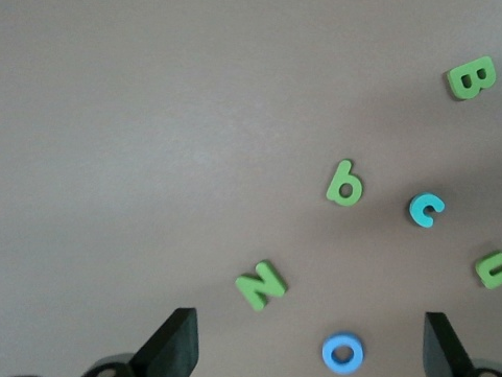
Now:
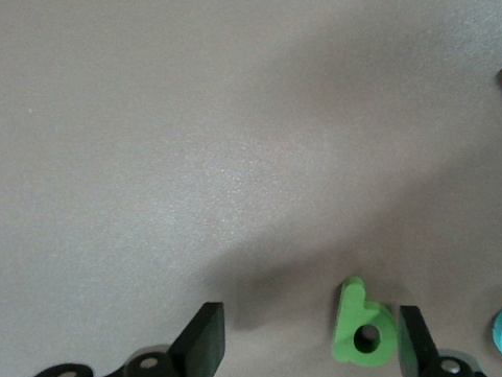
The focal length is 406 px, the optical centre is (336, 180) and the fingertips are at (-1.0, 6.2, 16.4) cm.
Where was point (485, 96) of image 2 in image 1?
[434, 84]
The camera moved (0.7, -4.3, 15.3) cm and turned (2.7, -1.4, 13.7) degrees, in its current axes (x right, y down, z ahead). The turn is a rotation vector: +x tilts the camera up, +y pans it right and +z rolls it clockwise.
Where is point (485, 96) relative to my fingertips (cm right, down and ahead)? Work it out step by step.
In image 1: (434, 84)
Lens distortion: small
Without the rotation = (434, 84) rotated by (-2.7, 1.4, -13.7) degrees = (420, 82)
Parallax in x = 420 - 485 = -65 px
Pixels from centre = 420 - 336 = 84 px
Depth = (focal length * move right - pixels from centre * move ahead) / parallax = (406 * 0.7 - 84 * 15.3) / (-65) = (284.2 - 1285.2) / (-65) = -1001 / (-65) = 15.4 cm
Right of the camera = (x - centre x) * depth / focal length = (485 - 336) * 15.4 / 406 = 5.7 cm
Down from the camera = (y - centre y) * depth / focal length = (96 - 180) * 15.4 / 406 = -3.2 cm
From the fingertips = (right, down, depth) - fingertips = (5.7, -3.2, 15.4) - (-1.0, 6.2, 16.4) = (6.7, -9.4, -1.0) cm
Between the fingers? no
